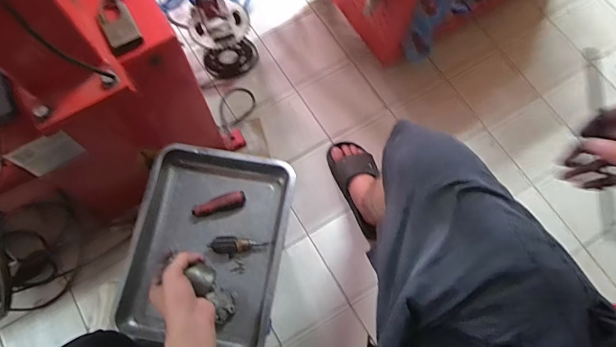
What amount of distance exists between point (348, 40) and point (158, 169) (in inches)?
28.62

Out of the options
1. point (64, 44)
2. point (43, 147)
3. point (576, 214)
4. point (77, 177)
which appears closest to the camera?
point (64, 44)

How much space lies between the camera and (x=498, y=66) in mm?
1194

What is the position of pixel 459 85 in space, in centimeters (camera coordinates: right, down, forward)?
(43.9, -25.5, 121.2)

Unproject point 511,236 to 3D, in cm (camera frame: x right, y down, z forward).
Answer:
(25.5, 7.9, 52.3)

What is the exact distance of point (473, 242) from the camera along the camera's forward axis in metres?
0.528

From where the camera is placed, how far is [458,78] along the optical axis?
3.963 ft

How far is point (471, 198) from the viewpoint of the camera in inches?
21.38

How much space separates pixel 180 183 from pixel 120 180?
0.301 metres

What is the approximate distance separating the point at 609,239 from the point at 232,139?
1012 millimetres

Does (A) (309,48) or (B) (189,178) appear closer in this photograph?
(B) (189,178)

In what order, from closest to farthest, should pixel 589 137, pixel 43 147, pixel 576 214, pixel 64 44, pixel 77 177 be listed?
pixel 589 137 → pixel 64 44 → pixel 43 147 → pixel 77 177 → pixel 576 214

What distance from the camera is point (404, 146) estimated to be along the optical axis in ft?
1.998

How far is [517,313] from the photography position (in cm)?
49.3

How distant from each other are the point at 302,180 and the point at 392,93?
0.372 metres

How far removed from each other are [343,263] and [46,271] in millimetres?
755

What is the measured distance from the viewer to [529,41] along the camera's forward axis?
1.294 metres

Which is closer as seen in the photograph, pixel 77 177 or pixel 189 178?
pixel 189 178

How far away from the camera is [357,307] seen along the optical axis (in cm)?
100.1

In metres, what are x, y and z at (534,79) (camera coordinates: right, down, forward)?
(0.689, -0.286, 1.292)

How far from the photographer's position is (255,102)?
1.177 m

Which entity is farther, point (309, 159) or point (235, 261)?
point (309, 159)

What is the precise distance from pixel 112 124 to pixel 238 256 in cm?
49.5
